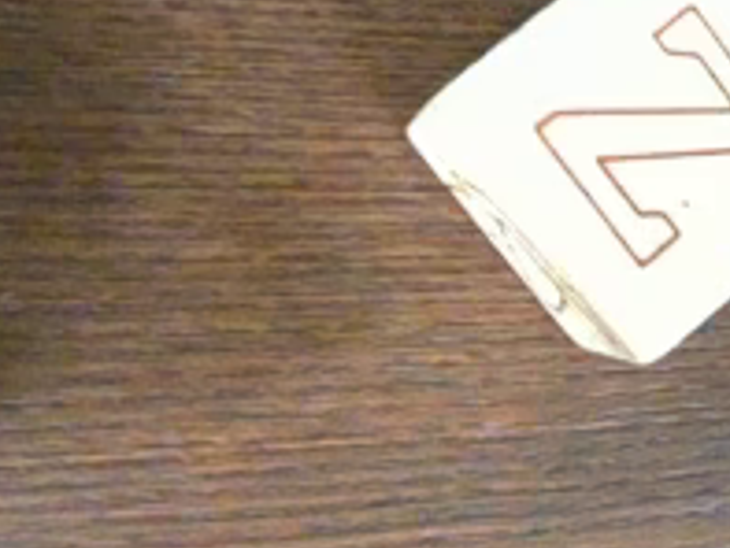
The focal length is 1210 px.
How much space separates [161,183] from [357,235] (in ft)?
0.066

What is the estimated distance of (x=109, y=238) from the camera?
5.16 inches

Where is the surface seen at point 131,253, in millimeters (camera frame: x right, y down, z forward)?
(-22, -2, 131)

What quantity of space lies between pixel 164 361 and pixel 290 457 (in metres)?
0.016

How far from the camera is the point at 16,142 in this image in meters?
0.130

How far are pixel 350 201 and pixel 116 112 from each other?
2.5 centimetres

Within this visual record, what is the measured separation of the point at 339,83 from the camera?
132mm

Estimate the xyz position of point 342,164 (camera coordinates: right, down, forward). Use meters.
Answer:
(-0.002, -0.012, 0.132)

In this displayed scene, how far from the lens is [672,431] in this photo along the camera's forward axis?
0.440 feet

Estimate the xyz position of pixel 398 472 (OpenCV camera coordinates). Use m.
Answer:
(0.004, 0.021, 0.133)

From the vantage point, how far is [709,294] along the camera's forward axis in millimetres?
103

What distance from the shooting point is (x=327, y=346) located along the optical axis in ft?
0.434

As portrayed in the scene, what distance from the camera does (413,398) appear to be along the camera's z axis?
133 millimetres

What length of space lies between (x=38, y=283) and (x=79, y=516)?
2.4 cm

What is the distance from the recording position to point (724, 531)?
5.30 inches

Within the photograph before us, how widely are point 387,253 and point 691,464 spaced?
1.65 inches

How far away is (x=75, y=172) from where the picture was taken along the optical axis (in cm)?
13.1
